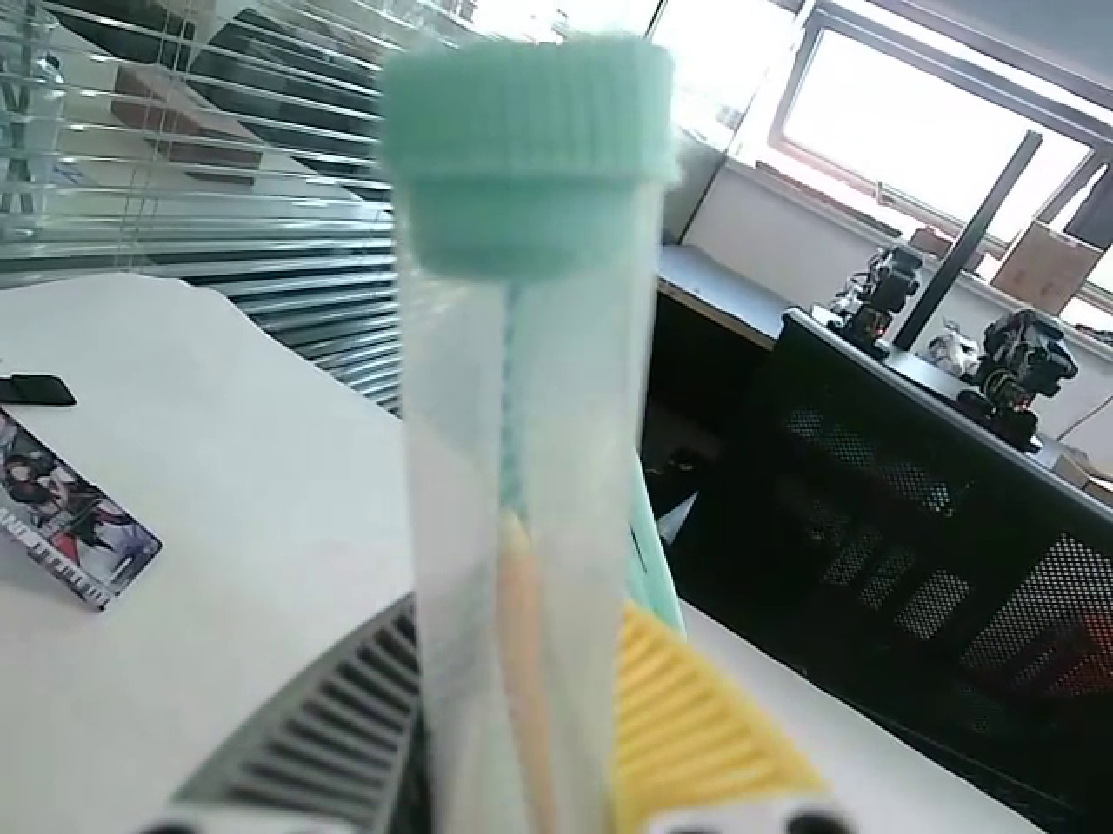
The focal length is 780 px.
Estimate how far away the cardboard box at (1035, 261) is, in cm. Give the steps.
True size ≈ 17.0 cm
Edges: (1012, 248), (1079, 286)
Size in the image = √((1079 - 1012)² + (286 - 248)²) = 77 px
Distance = focal length × true size / size in the image = 780 × 17.0 / 77 = 172.2 cm
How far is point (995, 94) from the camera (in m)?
1.832
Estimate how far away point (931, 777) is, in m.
0.494
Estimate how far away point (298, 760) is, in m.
0.120
